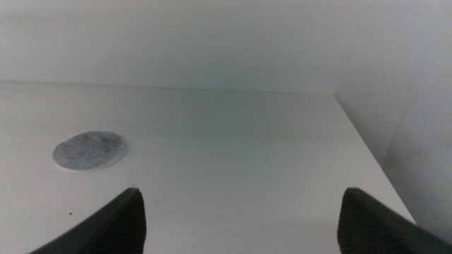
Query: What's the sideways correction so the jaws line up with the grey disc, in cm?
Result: left 18.5
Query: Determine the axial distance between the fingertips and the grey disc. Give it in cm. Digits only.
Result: 28.9
